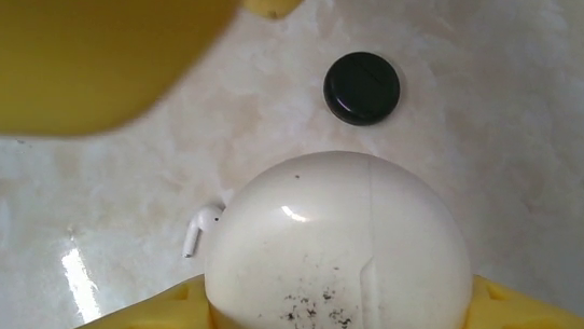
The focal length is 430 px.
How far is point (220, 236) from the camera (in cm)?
7.5
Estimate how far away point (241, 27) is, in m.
0.29
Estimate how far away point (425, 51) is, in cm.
30.1
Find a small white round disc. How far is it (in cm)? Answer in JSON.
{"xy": [337, 268], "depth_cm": 6.8}
